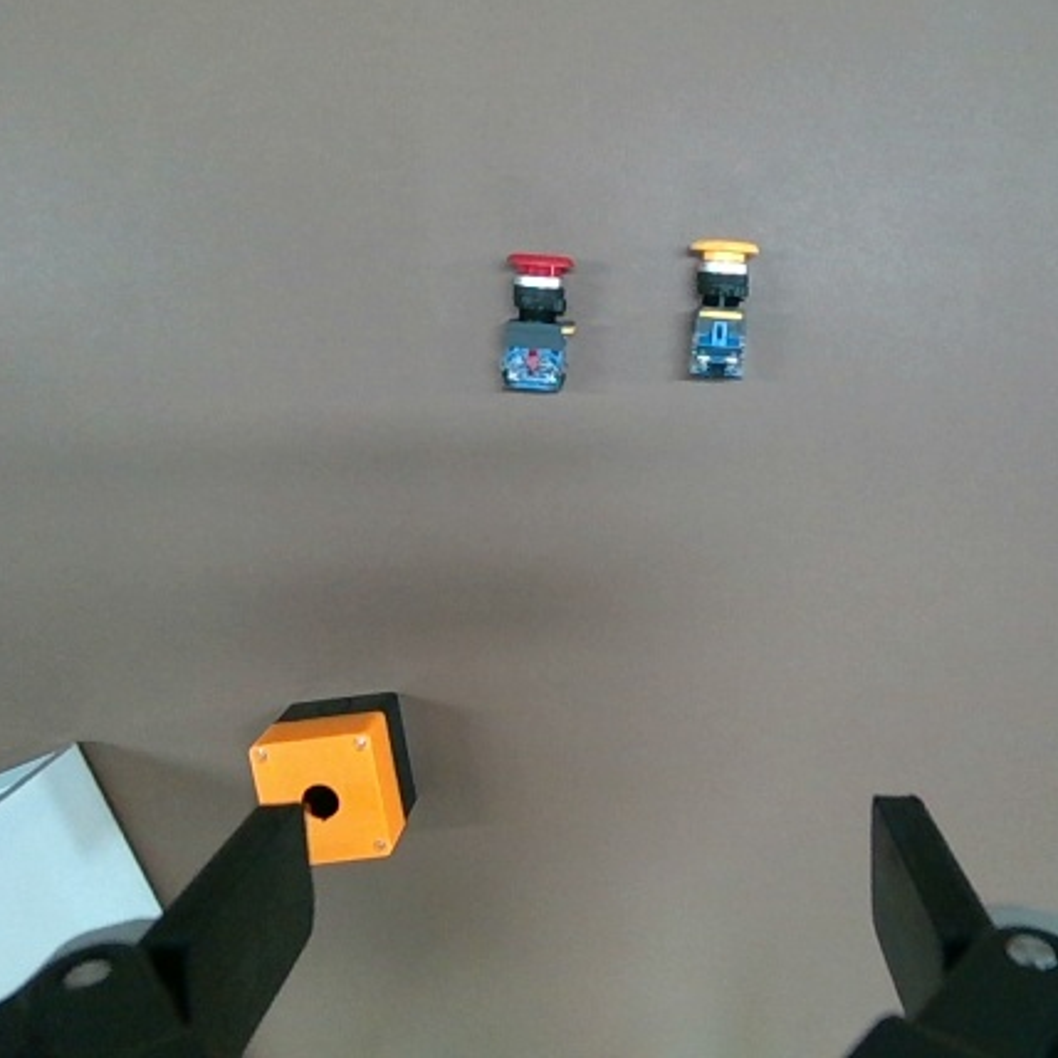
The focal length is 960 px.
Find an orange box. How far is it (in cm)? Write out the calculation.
Pixel: (332, 755)
Edge pixels: (319, 700), (347, 859)
Size in pixels = sqrt((347 - 319)^2 + (859 - 700)^2) = 161 px
Physical size ≈ 9.8 cm
Distance = focal length * physical size / size in pixels = 960 * 9.8 / 161 = 58.4 cm
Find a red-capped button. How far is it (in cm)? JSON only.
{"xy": [530, 265], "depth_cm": 54.1}
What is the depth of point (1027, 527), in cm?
59.0
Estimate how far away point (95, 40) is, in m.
0.55
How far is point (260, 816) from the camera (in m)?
0.14
